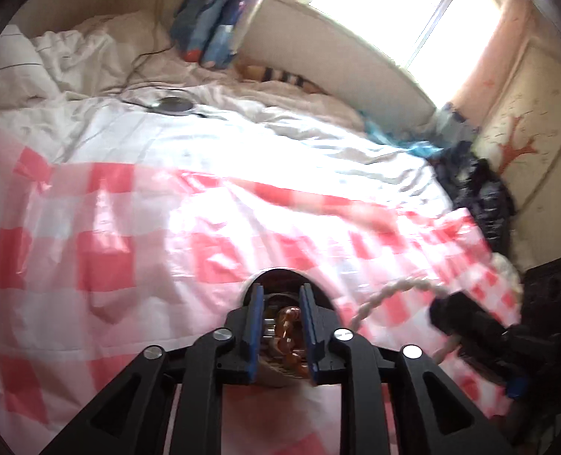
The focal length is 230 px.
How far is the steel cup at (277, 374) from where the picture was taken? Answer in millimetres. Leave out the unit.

136

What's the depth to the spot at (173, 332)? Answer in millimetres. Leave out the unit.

150

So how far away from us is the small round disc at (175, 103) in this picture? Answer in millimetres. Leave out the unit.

426

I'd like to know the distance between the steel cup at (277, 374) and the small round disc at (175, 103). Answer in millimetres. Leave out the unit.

537

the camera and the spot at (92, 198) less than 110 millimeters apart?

no

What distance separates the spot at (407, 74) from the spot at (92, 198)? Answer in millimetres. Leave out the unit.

1368

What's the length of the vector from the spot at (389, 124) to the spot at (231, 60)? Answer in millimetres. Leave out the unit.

903

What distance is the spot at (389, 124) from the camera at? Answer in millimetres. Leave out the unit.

1096

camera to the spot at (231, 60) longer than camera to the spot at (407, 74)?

no

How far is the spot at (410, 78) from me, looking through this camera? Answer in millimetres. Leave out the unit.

892

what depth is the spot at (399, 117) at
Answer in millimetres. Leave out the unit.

1070

